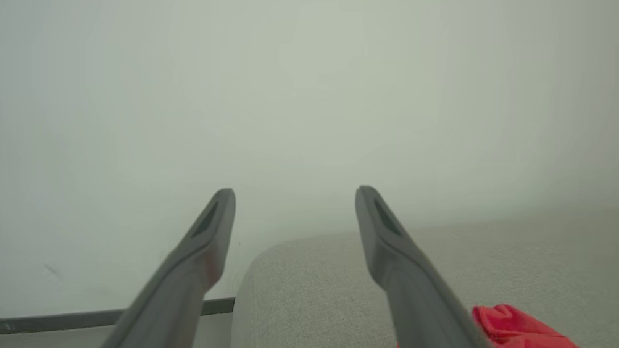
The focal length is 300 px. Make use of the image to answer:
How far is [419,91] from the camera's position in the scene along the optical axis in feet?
2.12

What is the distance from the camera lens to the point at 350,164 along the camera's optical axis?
0.68 metres

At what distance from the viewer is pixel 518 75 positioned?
67.0cm

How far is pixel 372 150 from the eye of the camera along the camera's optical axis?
677 millimetres

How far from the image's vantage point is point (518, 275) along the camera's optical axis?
37.8 cm

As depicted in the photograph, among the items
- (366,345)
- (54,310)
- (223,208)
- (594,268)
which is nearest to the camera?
(223,208)

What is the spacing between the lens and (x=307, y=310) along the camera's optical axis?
1.070ft

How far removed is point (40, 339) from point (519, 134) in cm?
122.6

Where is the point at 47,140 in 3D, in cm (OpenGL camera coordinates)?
(-49.7, 6.6, -53.9)

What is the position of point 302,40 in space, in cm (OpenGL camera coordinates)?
(-1.4, 23.6, -57.4)

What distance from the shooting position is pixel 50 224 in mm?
586

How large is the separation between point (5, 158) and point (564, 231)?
994 mm

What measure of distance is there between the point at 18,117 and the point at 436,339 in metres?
0.74

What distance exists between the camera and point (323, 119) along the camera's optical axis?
0.63 meters

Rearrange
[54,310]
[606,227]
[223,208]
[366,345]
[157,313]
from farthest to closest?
[54,310] > [606,227] > [366,345] > [223,208] > [157,313]

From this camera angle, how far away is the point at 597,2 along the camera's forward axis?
2.097 ft

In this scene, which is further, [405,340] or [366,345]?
[366,345]

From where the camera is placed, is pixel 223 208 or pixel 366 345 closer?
pixel 223 208

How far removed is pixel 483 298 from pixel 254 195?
1.507 feet

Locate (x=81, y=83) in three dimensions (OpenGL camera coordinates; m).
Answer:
(-0.406, 0.164, -0.525)

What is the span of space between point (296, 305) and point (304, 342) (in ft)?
0.17

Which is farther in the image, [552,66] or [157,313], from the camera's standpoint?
[552,66]

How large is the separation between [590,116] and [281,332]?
0.85 metres
